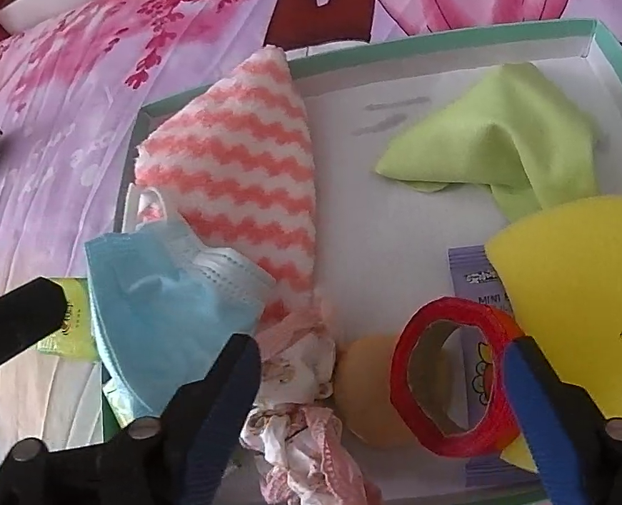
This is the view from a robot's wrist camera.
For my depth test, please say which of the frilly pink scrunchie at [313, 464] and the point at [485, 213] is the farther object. The point at [485, 213].
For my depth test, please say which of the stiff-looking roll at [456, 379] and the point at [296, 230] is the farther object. The point at [296, 230].
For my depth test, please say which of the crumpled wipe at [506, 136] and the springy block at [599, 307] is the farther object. The crumpled wipe.
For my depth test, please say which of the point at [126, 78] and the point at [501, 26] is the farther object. The point at [126, 78].
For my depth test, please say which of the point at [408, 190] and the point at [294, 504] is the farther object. The point at [408, 190].
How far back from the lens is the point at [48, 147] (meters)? 0.324 meters.
